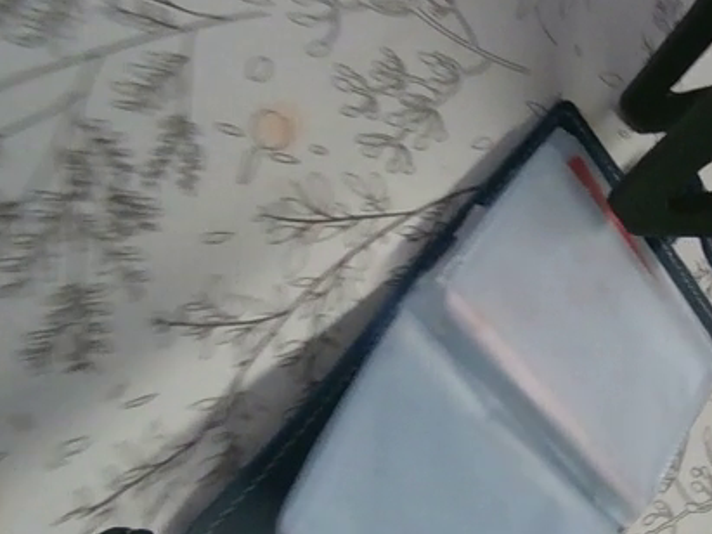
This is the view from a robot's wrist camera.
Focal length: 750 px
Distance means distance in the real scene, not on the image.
### Next, the distance between point 241,430 and point 548,274.
8.6 centimetres

### Could you estimate how far point 317,467 is from the camera?
15.1 centimetres

### Tell me how far it is between point 650,118 and point 258,18.
12.0 centimetres

### Need depth of point 548,274 from the camera.
19.3 centimetres

